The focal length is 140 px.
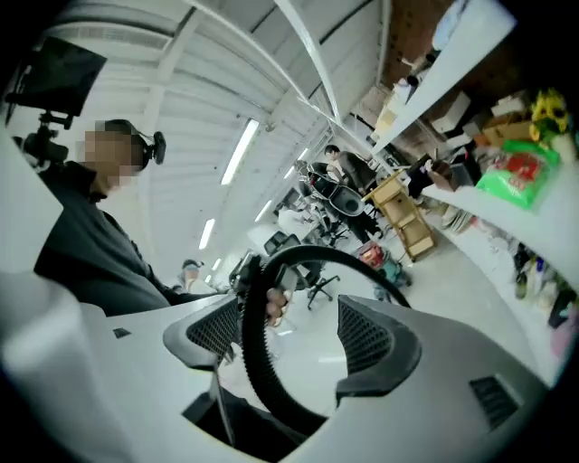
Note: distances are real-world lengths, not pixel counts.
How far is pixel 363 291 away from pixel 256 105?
318.9cm

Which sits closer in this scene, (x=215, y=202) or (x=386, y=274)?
(x=386, y=274)

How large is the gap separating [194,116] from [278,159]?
292.9cm

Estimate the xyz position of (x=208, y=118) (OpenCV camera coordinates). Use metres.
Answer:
(-1.101, -1.577, 1.485)

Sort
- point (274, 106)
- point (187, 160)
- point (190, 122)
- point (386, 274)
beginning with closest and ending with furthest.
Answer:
1. point (386, 274)
2. point (190, 122)
3. point (187, 160)
4. point (274, 106)

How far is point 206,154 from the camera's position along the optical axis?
198.1cm

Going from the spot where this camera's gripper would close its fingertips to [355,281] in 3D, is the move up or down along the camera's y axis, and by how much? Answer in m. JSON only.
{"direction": "down", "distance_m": 0.628}

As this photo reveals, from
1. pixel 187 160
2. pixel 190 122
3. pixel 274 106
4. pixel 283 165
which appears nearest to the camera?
pixel 190 122

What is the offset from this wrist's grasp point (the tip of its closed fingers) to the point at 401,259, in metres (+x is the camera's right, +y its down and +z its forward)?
(1.237, 0.263, 1.091)

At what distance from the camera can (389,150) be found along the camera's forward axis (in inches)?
60.76

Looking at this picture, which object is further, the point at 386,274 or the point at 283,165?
the point at 283,165

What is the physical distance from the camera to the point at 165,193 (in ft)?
6.039

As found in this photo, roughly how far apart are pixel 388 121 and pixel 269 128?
206.4 centimetres

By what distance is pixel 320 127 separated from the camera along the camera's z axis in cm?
384.1

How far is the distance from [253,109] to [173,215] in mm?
2540

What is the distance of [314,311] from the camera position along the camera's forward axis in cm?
176.3

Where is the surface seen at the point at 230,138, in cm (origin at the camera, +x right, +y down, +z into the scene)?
(-99.5, -162.5, 209.9)

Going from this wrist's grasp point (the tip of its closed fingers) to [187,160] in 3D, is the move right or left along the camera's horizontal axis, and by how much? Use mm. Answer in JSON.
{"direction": "left", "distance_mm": 1549}

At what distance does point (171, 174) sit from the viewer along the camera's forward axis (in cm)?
169.3

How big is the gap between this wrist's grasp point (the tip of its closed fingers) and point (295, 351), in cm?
178.9

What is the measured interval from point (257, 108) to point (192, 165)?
1508 mm

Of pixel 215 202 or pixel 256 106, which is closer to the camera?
pixel 256 106

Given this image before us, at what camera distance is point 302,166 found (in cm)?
209.5

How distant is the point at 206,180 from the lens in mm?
2450

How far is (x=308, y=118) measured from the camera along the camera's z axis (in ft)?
10.786

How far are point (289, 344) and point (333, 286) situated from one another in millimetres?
1036

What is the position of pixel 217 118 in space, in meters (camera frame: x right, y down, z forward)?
(-1.017, -1.650, 1.591)
